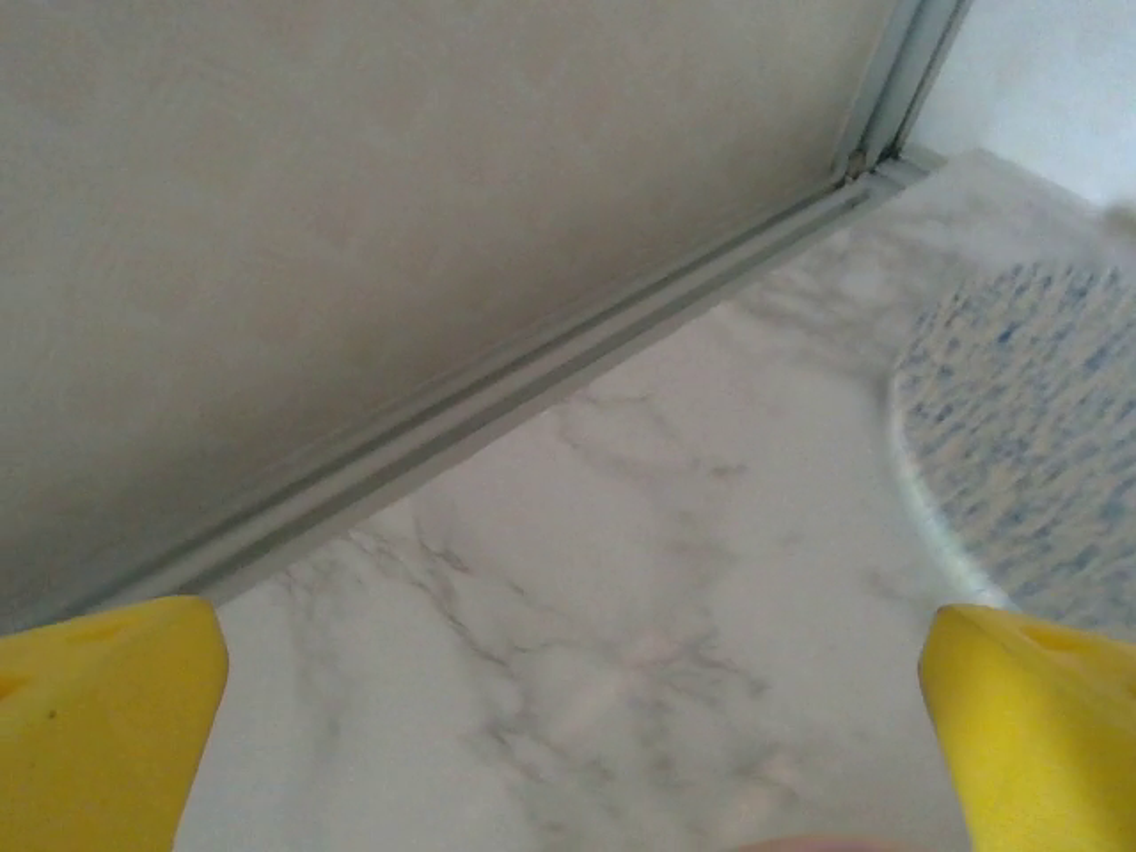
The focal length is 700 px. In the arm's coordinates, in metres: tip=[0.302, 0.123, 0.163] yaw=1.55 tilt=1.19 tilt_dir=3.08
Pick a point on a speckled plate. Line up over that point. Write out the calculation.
Speckled plate: at (1016, 373)
Going straight down, the gripper lands at: (526, 821)
Error right in the picture: about 0.215 m
Error up in the picture: about 0.184 m
Picture right, in the arm's axes = (cos(yaw), sin(yaw)) = (cos(1.55), sin(1.55)) = (0.021, 1.000)
Picture up, in the arm's axes = (-sin(yaw), cos(yaw)) = (-1.000, 0.021)
Move = error right * picture right + error up * picture up = 0.215 * (0.021, 1.000) + 0.184 * (-1.000, 0.021) = (-0.179, 0.219) m
New position = tip + move = (0.302, 0.123) + (-0.179, 0.219) = (0.123, 0.342) m
Distance to move = sqrt((-0.179)^2 + 0.219^2) = 0.283 m
Lined up before moving (within 0.02 m)? 0.283 >= 0.02, so no
